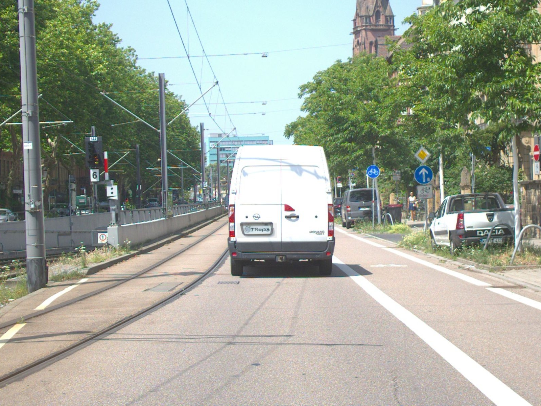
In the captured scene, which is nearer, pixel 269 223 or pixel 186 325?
pixel 186 325

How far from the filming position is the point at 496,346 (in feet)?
38.8

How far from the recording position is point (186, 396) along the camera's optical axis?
29.3 ft

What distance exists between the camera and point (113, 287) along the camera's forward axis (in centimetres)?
2085

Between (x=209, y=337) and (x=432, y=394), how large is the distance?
4.28 m

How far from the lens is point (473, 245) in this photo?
27.1 m

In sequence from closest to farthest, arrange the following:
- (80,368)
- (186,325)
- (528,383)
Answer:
(528,383), (80,368), (186,325)

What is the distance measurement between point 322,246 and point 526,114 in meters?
6.07

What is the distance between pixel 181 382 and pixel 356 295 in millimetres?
8969

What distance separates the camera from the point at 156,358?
11.0 meters

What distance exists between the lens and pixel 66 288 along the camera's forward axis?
21021 mm

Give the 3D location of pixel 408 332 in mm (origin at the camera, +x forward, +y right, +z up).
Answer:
(13062, 1555, -1444)

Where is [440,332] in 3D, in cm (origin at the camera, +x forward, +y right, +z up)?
(1310, 192, -145)

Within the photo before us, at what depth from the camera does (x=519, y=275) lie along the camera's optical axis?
72.8ft

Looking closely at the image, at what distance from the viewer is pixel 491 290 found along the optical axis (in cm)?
1930

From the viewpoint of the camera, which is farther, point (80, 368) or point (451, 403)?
point (80, 368)

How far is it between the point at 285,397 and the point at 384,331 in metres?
4.43

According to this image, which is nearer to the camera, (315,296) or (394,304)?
(394,304)

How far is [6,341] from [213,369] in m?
3.24

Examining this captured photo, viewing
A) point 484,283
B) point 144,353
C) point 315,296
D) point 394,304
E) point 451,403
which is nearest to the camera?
point 451,403

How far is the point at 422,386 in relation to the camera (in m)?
9.27

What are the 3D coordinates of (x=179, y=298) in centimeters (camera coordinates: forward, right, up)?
(1788, -141, -146)

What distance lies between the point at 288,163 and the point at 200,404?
12961mm
